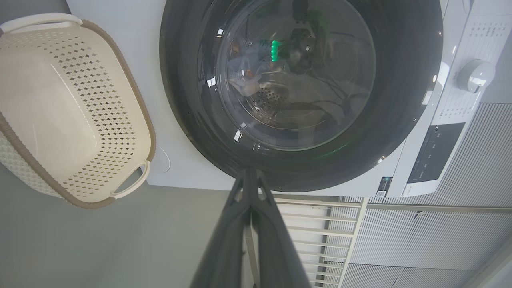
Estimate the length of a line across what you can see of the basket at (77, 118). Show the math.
Physical size: about 28.9 cm
Opposite edges: (77, 18), (77, 205)
Size in the image = 205 - 18 = 187 px
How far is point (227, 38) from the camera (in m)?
0.355
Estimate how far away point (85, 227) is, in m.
0.408
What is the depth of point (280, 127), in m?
0.418
